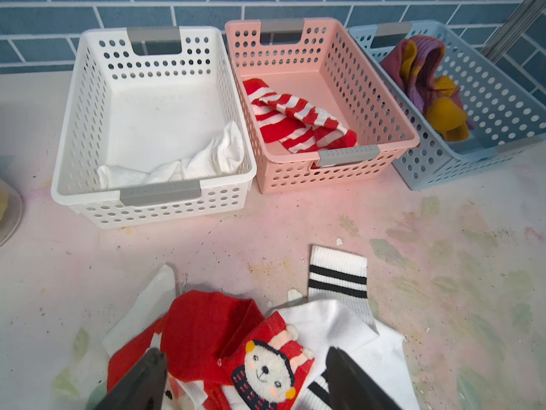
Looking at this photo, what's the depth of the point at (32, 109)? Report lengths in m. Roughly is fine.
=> 0.35 m.
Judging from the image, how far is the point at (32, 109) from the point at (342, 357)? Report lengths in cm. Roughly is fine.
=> 54 cm.
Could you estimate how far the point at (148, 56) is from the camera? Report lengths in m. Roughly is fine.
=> 0.38 m.
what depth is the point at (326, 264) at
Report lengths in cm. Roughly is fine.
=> 30 cm.
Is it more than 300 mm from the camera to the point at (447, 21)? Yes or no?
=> Yes.
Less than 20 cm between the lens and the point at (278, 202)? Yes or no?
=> No.
